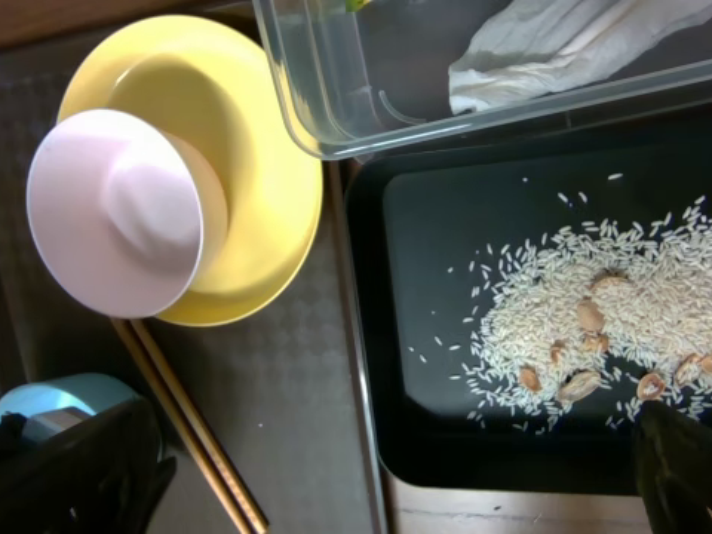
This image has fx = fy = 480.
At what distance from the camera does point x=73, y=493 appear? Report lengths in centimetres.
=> 7.8 centimetres
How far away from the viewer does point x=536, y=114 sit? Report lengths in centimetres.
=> 16.7 centimetres
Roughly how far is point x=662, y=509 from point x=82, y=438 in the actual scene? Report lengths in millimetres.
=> 99 millimetres
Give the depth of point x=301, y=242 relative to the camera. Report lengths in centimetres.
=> 30.2 centimetres
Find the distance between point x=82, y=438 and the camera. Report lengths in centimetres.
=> 8.1 centimetres
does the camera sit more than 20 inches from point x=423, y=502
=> no
